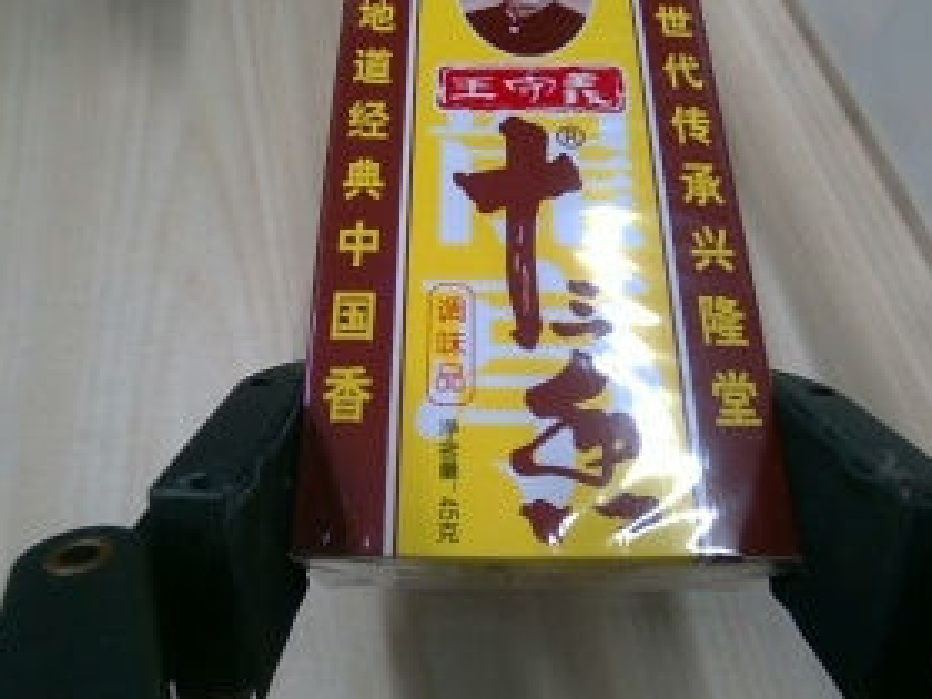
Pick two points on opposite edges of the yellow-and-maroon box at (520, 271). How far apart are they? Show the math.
Physical size ~ 5.2 cm
Edges: (317, 271), (747, 271)
Size in pixels = 747 - 317 = 430 px
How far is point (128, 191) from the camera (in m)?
0.160
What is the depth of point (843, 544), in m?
0.071
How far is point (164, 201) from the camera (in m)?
0.159
